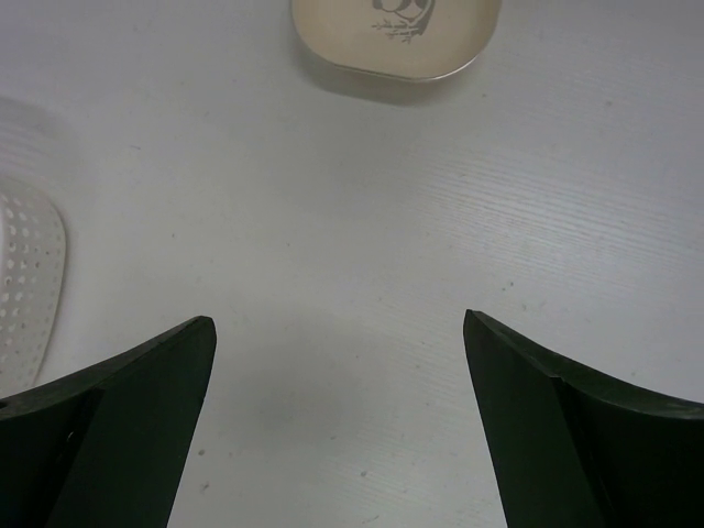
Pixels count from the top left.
Input: gripper pushed 20 centimetres where it points... still short of the white perforated plastic bin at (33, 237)?
Output: No
Input: tcp to the beige plate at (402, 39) along the approach axis, how far
(in cm) Roughly is fine.
Output: Roughly 26 centimetres
Input: Relative to my gripper, is the beige plate on the left or the right?
Output: Right
Input: Horizontally speaking, is the white perforated plastic bin right of the tool tip?
Output: No
